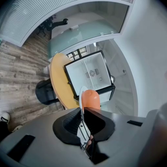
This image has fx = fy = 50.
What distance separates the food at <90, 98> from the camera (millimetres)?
roughly 112 mm
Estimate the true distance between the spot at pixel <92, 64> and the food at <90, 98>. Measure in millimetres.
roughly 663 mm
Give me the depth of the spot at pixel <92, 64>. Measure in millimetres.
roughly 686 mm
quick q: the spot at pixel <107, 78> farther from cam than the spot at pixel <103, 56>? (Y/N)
Y
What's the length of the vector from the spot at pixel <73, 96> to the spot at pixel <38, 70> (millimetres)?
roughly 1032 mm
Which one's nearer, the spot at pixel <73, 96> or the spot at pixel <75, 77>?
the spot at pixel <73, 96>
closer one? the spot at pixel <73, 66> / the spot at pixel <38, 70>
the spot at pixel <73, 66>
